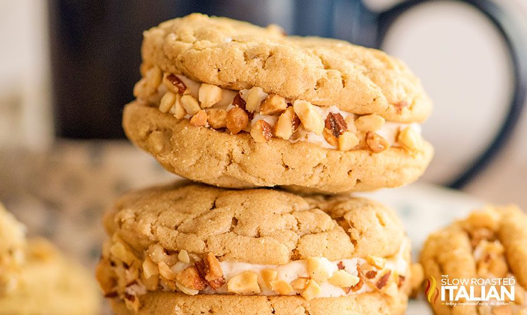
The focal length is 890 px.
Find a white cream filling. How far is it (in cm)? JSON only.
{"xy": [301, 132], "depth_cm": 20.0}
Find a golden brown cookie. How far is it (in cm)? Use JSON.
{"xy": [266, 157], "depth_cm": 19.9}
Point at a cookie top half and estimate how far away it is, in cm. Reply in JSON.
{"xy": [250, 245], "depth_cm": 19.7}
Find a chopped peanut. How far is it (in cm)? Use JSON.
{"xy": [309, 116], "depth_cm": 19.6}
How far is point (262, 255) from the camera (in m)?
0.20
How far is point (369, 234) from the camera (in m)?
0.21
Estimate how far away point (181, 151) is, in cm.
20.4
